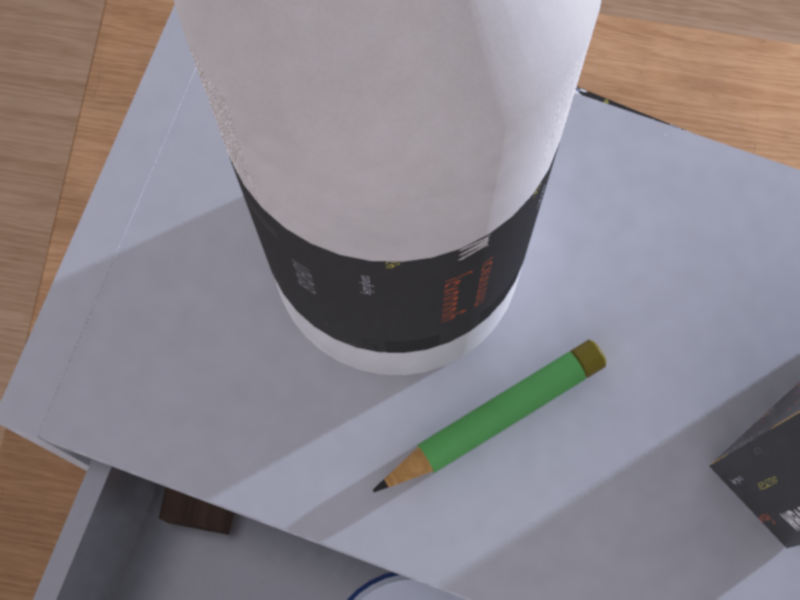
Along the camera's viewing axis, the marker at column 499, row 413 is 49.2 centimetres out.
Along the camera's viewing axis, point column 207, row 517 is 60.3 centimetres out.
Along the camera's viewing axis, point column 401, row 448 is 50.0 centimetres out.
